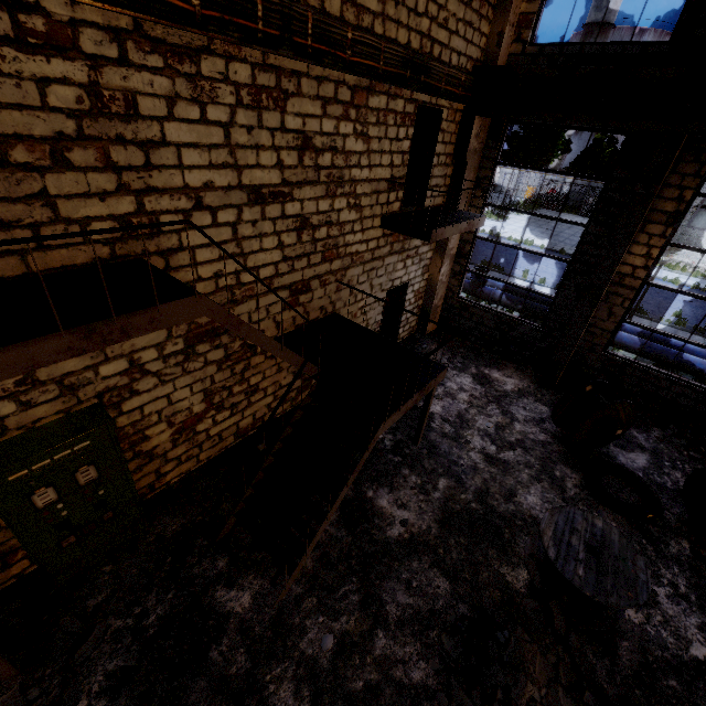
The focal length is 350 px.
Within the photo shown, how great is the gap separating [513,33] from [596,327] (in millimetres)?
7698

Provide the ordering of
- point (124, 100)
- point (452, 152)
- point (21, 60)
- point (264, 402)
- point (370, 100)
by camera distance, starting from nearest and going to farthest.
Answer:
point (21, 60) → point (124, 100) → point (370, 100) → point (264, 402) → point (452, 152)

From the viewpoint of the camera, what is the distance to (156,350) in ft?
17.4

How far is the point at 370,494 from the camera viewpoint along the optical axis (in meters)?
6.92

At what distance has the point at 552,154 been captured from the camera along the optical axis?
160 ft

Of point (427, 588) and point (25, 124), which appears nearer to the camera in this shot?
point (25, 124)

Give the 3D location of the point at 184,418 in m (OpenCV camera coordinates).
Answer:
(-2.99, 1.17, 6.28)

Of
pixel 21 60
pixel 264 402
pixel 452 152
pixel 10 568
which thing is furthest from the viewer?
pixel 452 152

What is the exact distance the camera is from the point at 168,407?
591cm

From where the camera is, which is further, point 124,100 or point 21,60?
point 124,100

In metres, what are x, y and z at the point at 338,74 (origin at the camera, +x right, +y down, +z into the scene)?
(-0.24, -4.53, 5.74)

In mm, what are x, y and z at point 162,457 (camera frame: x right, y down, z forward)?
(-3375, 1849, 6262)

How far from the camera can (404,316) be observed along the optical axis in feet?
37.7

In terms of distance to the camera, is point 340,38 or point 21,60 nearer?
point 21,60

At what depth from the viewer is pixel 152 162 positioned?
4.26 m

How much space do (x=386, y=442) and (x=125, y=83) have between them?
730cm

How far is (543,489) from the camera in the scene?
24.4ft

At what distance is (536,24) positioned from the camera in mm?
8344

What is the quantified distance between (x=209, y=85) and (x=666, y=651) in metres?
10.1

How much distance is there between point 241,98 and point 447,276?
8520 millimetres

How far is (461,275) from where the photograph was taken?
11695mm

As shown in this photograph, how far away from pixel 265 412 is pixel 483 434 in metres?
5.28

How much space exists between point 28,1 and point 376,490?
7.73 meters
